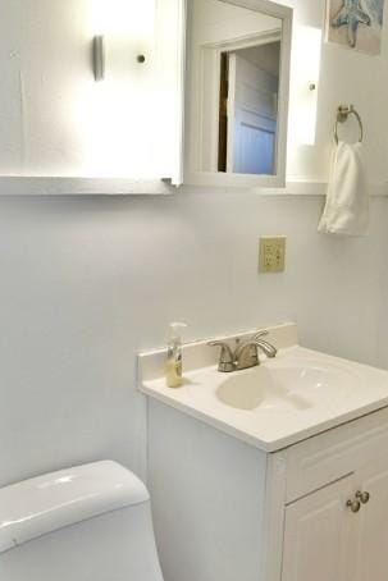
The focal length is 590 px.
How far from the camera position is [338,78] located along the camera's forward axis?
1.93 m

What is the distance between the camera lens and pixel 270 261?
1.83m

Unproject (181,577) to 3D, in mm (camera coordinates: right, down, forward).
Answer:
(-33, 738, 1521)

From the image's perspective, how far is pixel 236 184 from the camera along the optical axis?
158cm

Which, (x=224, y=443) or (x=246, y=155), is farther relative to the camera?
(x=246, y=155)

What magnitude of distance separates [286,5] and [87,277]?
985 millimetres

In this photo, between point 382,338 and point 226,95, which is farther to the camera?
point 382,338

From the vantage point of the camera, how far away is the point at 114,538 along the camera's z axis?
1.34 meters

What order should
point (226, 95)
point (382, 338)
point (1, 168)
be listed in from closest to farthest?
point (1, 168) < point (226, 95) < point (382, 338)

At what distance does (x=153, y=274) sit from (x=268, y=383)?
1.57 feet

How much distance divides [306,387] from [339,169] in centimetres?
71

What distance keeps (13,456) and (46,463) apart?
0.09 m

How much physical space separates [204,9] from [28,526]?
49.4 inches

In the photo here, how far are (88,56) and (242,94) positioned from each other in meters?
0.44

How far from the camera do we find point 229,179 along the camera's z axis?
5.14 ft

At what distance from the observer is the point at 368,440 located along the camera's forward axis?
145 cm

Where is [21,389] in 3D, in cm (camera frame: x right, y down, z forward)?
(-40, 23, 136)

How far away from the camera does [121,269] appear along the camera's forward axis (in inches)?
58.6

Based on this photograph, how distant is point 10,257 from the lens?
4.26ft

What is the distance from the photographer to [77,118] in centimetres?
135

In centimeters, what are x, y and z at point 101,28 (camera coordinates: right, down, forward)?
(-21, -60, 135)

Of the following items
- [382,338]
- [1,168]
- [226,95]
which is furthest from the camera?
[382,338]
